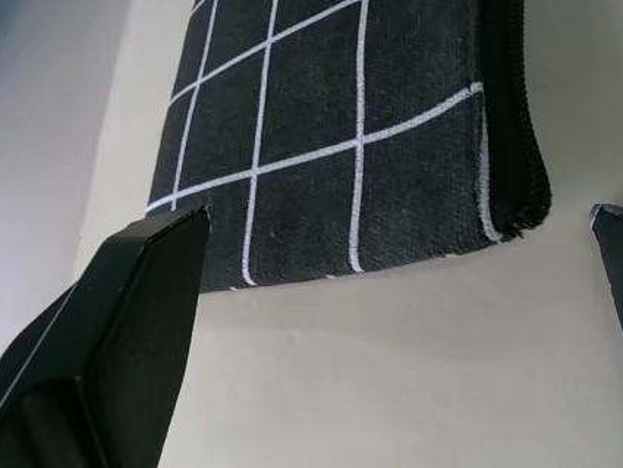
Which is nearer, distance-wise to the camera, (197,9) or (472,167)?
(472,167)

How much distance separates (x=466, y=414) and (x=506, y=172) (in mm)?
46

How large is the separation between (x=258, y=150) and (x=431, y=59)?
5.3cm

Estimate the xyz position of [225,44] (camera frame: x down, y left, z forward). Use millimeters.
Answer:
(-58, 26, 176)

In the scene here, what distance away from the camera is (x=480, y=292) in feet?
0.379

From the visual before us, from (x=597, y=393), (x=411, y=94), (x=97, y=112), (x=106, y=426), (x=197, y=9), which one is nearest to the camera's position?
(x=106, y=426)

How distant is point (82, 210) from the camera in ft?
0.787

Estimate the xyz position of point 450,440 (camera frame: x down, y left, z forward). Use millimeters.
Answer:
(39, -26, 110)

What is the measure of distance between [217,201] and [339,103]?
0.044 m

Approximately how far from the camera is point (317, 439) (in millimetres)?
129

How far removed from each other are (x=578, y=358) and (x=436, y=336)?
0.029 meters

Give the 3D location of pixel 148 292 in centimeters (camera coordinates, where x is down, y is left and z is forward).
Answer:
(0.7, 2.0, 7.5)

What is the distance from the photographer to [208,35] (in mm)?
185

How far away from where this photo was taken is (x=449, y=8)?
0.381ft

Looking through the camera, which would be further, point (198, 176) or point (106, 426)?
point (198, 176)

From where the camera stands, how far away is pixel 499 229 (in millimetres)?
95

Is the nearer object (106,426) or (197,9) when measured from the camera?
(106,426)

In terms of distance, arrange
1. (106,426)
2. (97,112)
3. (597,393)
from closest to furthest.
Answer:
(106,426) → (597,393) → (97,112)

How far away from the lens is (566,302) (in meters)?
0.102

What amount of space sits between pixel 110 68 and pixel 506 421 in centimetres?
23.2

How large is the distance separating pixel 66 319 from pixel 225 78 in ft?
0.383

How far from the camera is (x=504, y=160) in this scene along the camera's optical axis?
9.8cm

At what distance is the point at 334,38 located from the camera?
0.462ft
